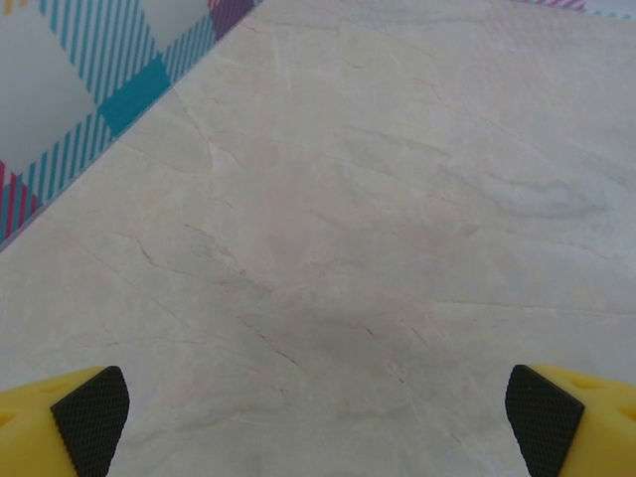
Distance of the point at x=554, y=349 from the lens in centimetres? 18.9 centimeters
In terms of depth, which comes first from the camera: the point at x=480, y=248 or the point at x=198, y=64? The point at x=480, y=248
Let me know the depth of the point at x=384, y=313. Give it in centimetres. 20.3 centimeters
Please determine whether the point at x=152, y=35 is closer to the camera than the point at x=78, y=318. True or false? False
